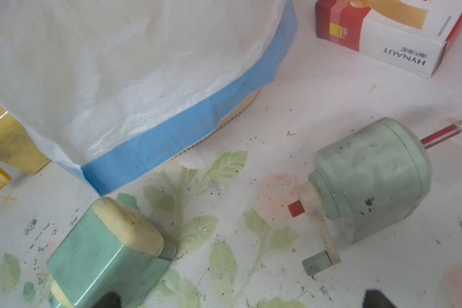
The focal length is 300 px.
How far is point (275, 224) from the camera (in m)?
0.268
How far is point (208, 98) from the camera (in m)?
0.188
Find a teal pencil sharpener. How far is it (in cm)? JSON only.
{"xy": [110, 257], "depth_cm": 21.1}
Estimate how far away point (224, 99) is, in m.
0.193
